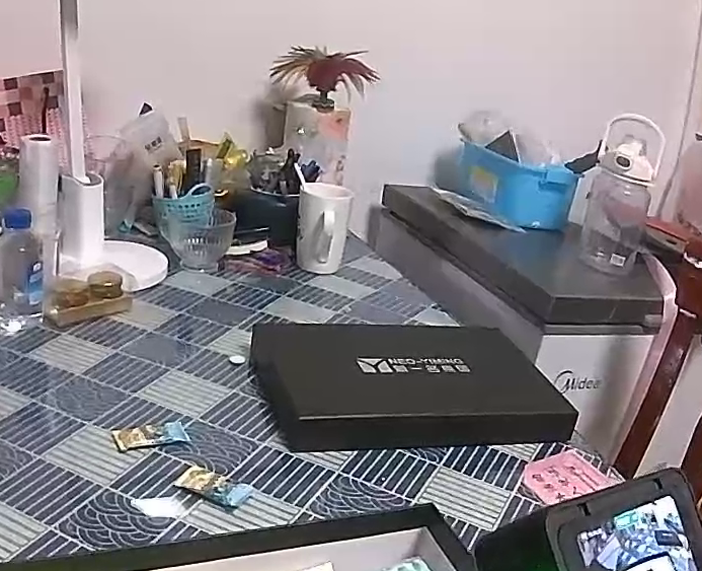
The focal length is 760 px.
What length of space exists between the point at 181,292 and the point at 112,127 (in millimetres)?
426

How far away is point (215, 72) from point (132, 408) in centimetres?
76.2

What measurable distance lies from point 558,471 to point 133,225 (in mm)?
778

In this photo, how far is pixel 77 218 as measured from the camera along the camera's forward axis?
987mm

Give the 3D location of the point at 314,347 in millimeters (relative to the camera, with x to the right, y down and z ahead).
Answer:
(-39, 66, 808)

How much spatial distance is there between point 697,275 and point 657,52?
94.6 cm

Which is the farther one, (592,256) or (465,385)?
(592,256)

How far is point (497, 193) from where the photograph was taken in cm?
132.4

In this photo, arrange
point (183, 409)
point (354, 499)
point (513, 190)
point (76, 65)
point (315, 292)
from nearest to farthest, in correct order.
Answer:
point (354, 499) < point (183, 409) < point (76, 65) < point (315, 292) < point (513, 190)

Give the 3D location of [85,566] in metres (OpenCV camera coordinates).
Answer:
(-0.139, 0.147, 0.361)

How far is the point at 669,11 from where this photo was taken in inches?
63.93

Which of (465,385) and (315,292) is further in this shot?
(315,292)

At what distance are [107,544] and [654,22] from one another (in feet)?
5.43

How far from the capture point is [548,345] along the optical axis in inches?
41.93

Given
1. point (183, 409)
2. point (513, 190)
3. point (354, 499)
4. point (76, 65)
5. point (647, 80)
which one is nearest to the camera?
point (354, 499)

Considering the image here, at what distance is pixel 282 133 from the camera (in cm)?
137.6

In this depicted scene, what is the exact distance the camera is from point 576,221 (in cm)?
141.4

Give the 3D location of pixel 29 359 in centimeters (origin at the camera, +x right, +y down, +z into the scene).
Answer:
(-34.6, 7.4, 76.2)

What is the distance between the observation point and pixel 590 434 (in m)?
1.19

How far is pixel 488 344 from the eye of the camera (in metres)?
0.90

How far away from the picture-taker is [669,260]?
4.057ft

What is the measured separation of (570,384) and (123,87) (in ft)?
2.85
